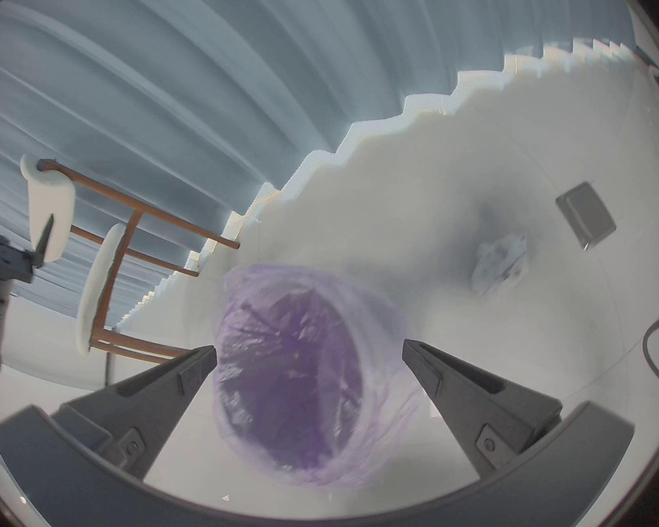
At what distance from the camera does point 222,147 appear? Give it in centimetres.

approx. 54.7 centimetres

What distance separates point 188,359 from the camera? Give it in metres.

approx. 0.069 metres

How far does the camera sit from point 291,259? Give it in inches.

approx. 22.6 inches

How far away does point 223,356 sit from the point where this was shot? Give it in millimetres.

approx. 246 millimetres

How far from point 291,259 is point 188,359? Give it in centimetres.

approx. 51.1 centimetres

